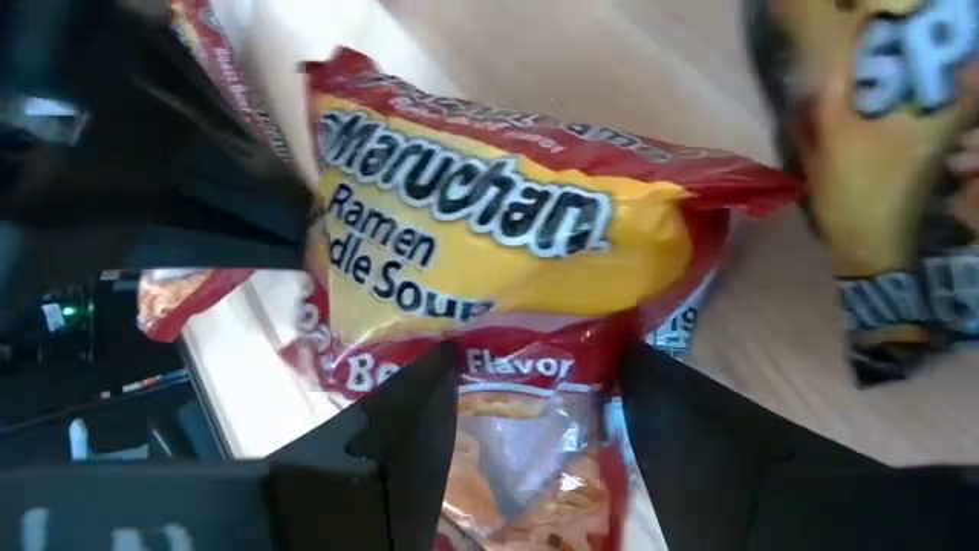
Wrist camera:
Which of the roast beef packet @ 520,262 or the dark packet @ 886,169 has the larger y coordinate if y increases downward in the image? The roast beef packet.
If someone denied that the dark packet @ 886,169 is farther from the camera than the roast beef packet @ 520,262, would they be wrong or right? Right.
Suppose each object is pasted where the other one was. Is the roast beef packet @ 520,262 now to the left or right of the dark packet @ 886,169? Right.
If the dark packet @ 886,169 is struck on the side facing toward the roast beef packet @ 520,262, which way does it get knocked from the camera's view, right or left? Right.
